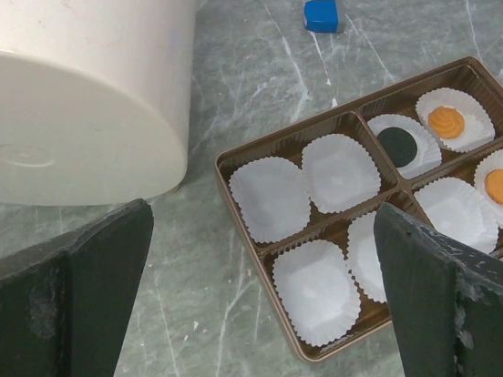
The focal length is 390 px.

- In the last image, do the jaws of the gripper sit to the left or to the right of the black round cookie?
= left
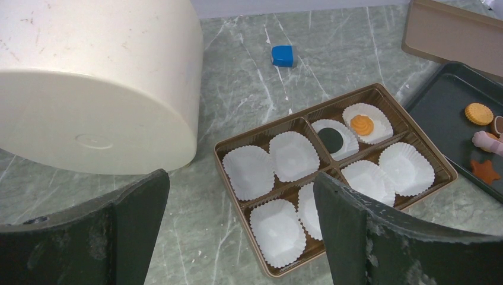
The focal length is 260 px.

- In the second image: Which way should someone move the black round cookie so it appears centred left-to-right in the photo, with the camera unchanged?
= left
